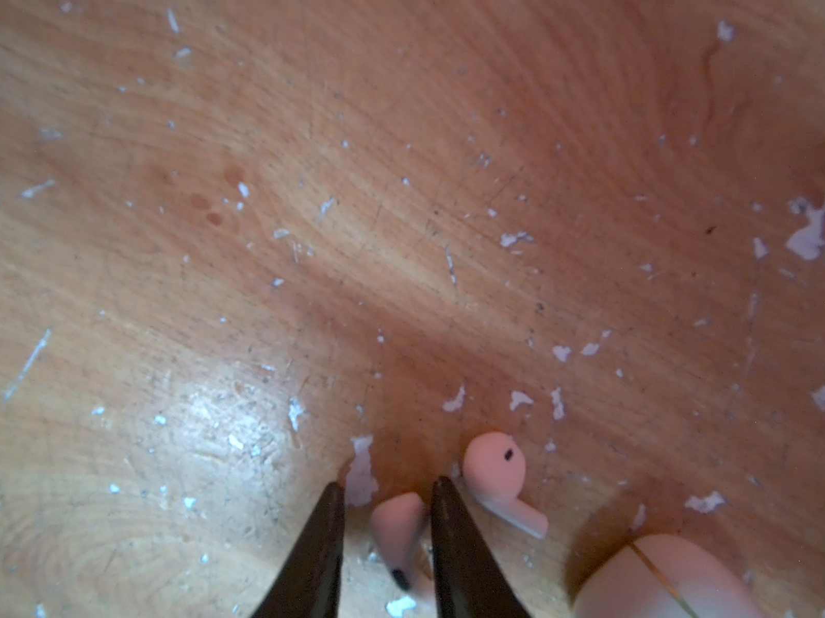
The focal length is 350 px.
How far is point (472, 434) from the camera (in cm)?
9.8
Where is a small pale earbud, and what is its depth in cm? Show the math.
Location: (399, 518)
Opposite edges: (397, 496), (404, 591)
Size in pixels = sqrt((404 - 397)**2 + (591 - 496)**2) = 95 px
Physical size ~ 2.6 cm
Distance from the camera = focal length * physical size / size in pixels = 350 * 2.6 / 95 = 9.6 cm
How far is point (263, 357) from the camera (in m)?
0.094
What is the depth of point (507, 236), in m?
0.094
